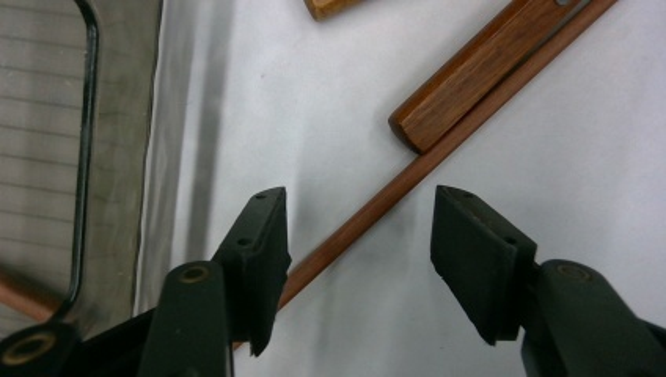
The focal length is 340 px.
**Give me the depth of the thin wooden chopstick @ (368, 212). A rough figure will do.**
~0.12 m

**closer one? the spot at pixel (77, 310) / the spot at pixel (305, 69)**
the spot at pixel (77, 310)

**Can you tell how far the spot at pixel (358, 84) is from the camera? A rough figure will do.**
~0.12 m

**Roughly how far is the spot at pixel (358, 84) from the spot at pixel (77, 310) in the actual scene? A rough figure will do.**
~0.11 m

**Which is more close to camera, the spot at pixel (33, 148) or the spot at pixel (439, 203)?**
the spot at pixel (439, 203)

